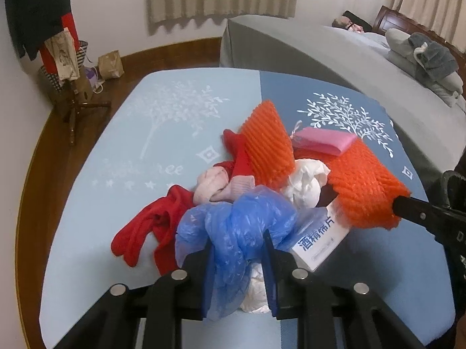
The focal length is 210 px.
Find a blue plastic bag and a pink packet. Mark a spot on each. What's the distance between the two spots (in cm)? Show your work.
Blue plastic bag: at (235, 227), depth ~ 10.8 cm
Pink packet: at (330, 142), depth ~ 20.0 cm
Difference in the image plane ~ 12.1 cm
Depth difference = 20.0 - 10.8 = 9.2 cm
Straight-line distance = sqrt(difference in the image plane**2 + depth difference**2) = sqrt(12.1**2 + 9.2**2) = 15.2 cm
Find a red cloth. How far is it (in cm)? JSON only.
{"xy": [159, 217], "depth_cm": 18.1}
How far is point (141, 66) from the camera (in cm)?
162.7
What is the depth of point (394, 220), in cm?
14.6
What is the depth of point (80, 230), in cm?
18.8
